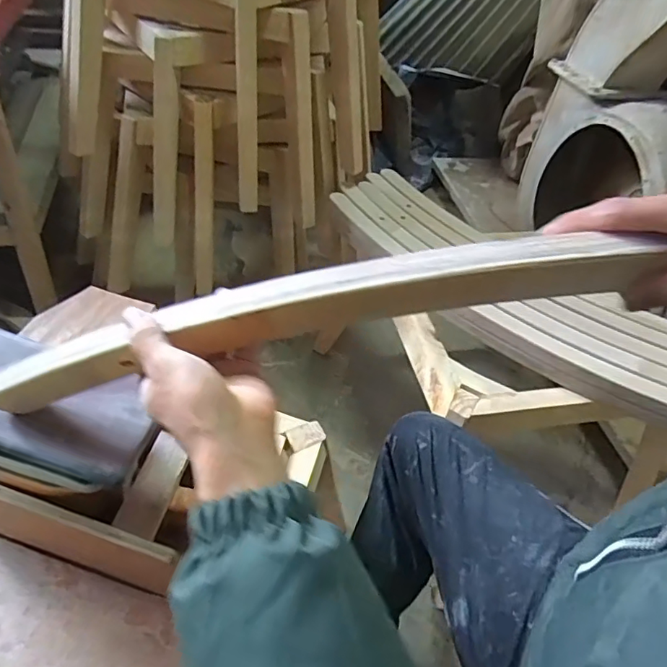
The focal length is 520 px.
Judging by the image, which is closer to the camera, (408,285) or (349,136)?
(408,285)

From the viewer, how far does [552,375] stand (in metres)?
0.85

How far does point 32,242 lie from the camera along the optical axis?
1.12 metres

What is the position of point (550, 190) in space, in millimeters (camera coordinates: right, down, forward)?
(590, -393, 1438)

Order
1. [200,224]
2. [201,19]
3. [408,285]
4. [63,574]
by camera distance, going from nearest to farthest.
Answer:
[408,285]
[63,574]
[201,19]
[200,224]

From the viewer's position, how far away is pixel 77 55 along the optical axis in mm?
915

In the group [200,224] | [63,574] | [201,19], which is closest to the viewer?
[63,574]

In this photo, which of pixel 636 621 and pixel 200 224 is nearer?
pixel 636 621

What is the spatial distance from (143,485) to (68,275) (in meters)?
1.21

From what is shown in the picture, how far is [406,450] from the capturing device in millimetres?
675

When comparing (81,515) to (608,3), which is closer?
(81,515)

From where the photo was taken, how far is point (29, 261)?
115.4 cm

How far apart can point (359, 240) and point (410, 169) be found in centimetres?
112.9

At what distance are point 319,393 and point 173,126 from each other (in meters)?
0.66

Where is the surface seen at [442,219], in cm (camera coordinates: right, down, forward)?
(22.1, -23.3, 106.0)

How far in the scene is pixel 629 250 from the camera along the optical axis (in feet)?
1.10

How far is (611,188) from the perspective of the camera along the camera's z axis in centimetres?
138.3

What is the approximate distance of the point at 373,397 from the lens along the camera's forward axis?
124.8 centimetres

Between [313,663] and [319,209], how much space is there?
0.92m

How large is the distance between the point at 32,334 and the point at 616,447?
1.22 meters

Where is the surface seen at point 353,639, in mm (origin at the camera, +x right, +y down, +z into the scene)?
(9, 144, 253)

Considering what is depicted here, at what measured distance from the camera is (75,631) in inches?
19.80

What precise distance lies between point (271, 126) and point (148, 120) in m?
0.24
